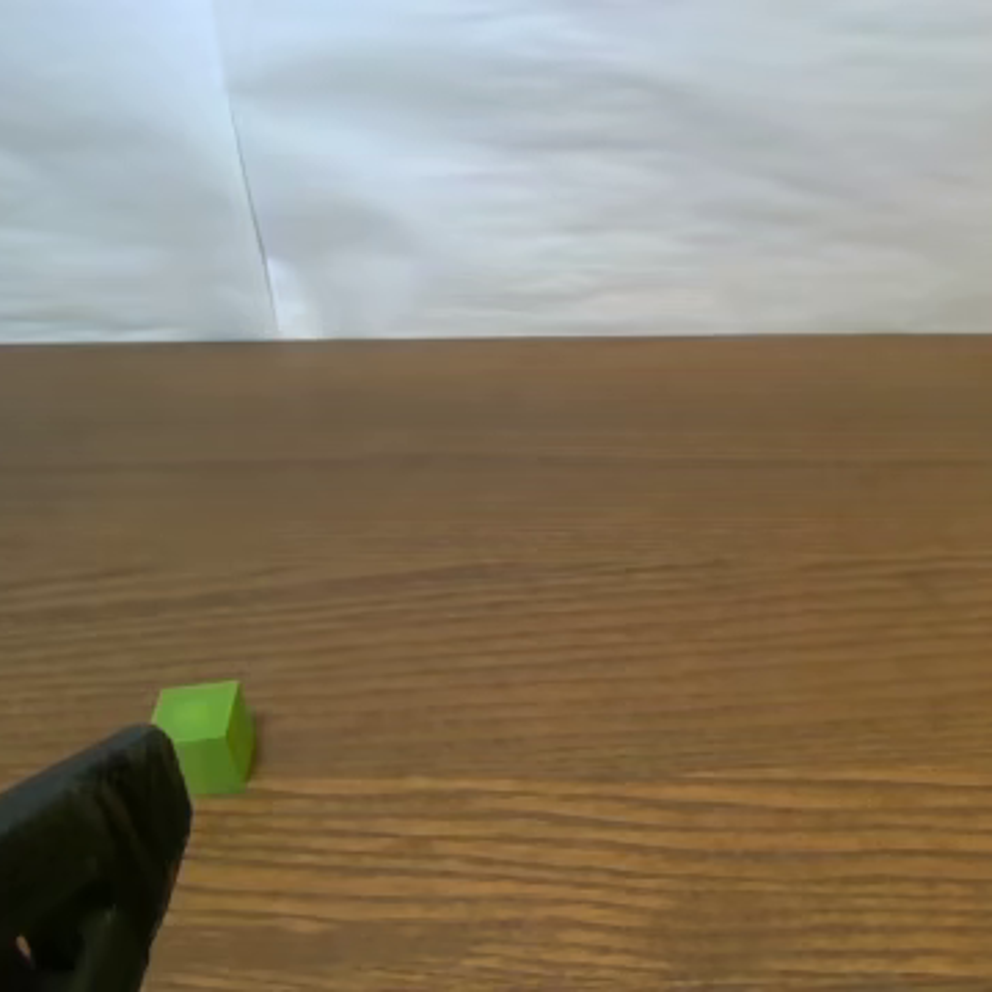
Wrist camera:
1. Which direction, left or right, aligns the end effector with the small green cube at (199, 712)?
The answer is left.
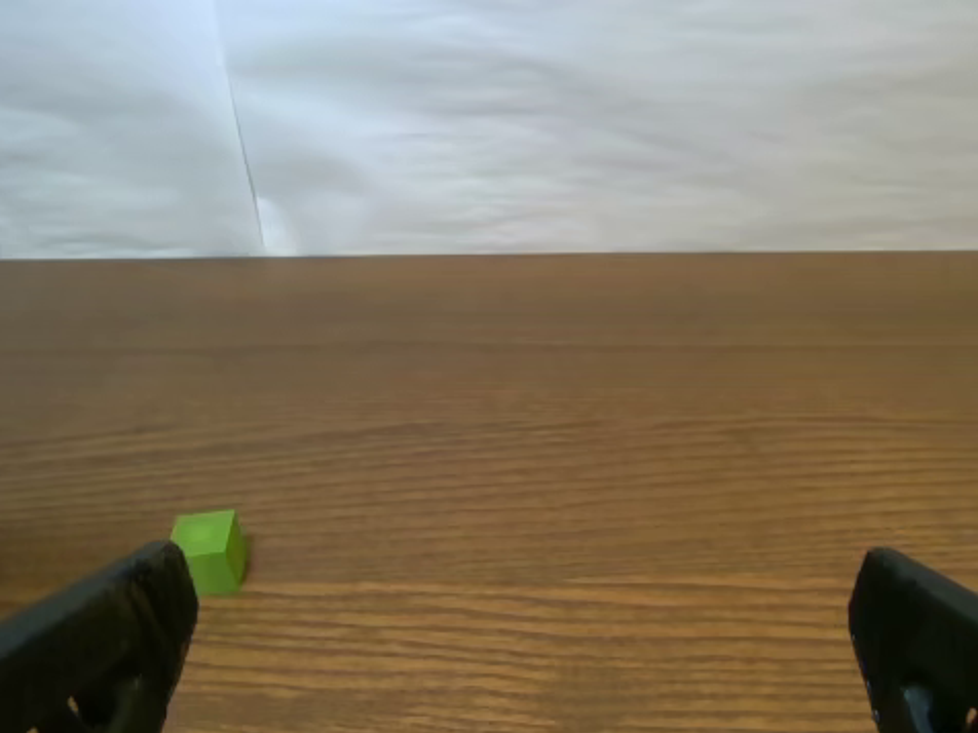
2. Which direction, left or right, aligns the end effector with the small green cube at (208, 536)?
The answer is left.
